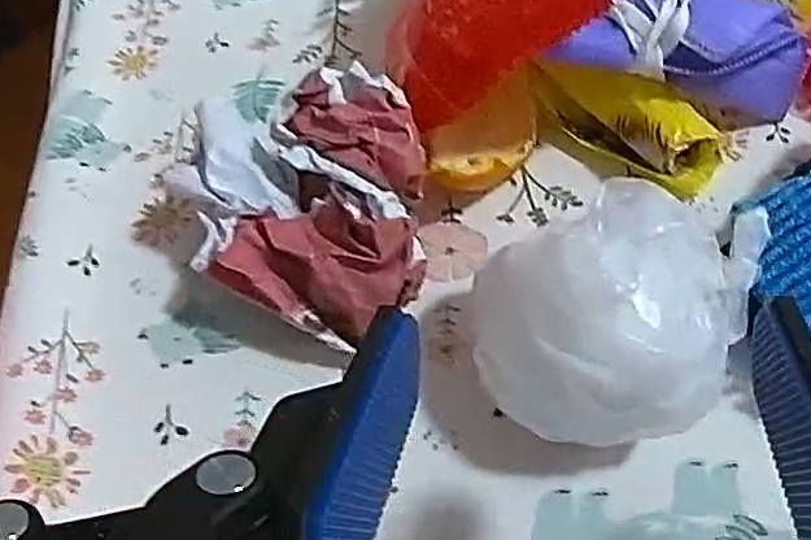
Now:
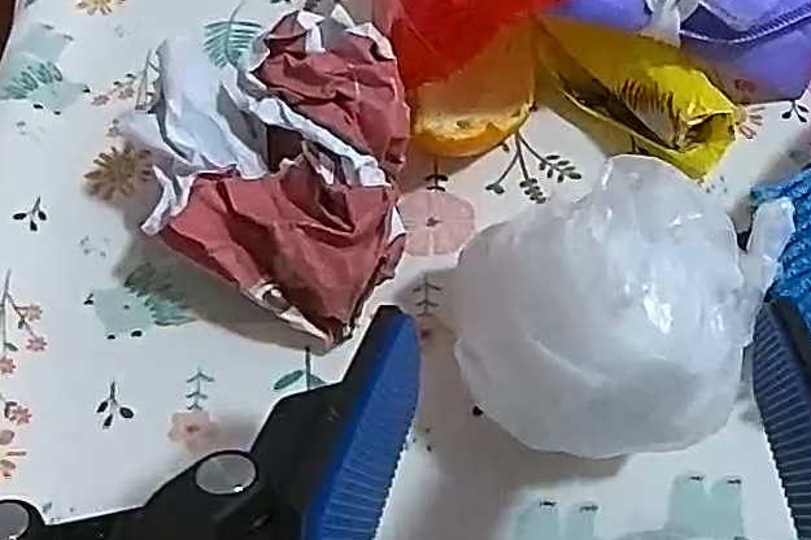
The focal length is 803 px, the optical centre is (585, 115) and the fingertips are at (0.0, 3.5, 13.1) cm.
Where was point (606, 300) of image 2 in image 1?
[602, 302]
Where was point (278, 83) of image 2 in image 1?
[306, 132]
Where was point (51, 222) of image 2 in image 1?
[103, 267]
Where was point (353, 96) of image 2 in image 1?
[374, 141]
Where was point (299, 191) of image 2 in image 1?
[329, 226]
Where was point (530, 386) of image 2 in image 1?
[541, 386]
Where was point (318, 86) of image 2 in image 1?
[342, 133]
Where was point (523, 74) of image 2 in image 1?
[525, 114]
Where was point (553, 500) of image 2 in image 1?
[567, 488]
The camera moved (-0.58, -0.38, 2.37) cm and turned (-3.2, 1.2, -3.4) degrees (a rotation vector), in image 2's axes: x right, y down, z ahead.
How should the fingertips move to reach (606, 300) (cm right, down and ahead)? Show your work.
Same point in image 1: (602, 302)
Lens distortion: small
With the camera's turn undone = (602, 302) rotated by (3.2, -1.2, 3.4) degrees = (575, 255)
Shift in y = 255 - 300 = -45 px
Pixels from centre = 255 - 115 = 140 px
Depth = (focal length × move down - pixels from centre × move ahead) / shift = (803 × (-0.38) - 140 × 2.37) / (-45) = (-305.14 - 331.8) / (-45) = -636.94 / (-45) = 14.2 cm
Right of the camera = (x - centre x) × depth / focal length = (606 - 585) × 14.2 / 803 = 0.4 cm
Down from the camera = (y - centre y) × depth / focal length = (300 - 115) × 14.2 / 803 = 3.3 cm
Offset = (right, down, depth) - fingertips = (0.4, 3.3, 14.2) - (0.0, 3.5, 13.1) = (0.4, -0.2, 1.1) cm
Between the fingers? maybe
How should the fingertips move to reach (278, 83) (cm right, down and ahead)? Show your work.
Same point in image 1: (306, 132)
Lens distortion: too large to triangulate
Depth ≈ 18.4 cm
Right of the camera ≈ -7.4 cm
Down from the camera ≈ -0.8 cm
Offset = (right, down, depth) - fingertips = (-7.4, -0.8, 18.4) - (0.0, 3.5, 13.1) = (-7.4, -4.3, 5.3) cm
Between the fingers? no
